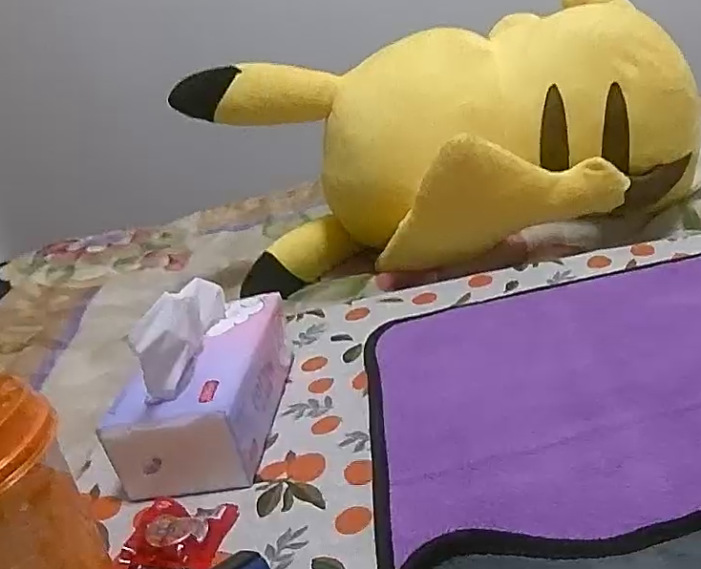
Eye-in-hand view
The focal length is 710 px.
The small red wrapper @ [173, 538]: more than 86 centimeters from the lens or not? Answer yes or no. no
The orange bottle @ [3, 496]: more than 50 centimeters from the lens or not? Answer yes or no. no
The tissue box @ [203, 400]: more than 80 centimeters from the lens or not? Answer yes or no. no
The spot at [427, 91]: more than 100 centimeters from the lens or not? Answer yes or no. no
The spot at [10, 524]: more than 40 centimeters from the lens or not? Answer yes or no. no
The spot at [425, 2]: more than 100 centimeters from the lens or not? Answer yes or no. yes
